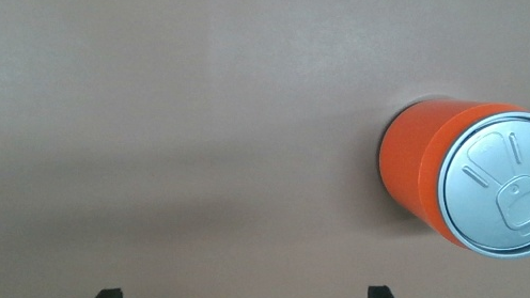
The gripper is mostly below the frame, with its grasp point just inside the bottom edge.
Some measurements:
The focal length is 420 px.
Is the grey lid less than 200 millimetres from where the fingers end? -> no
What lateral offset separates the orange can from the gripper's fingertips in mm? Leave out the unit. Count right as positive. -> 255
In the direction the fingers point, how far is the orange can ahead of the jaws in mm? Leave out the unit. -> 292
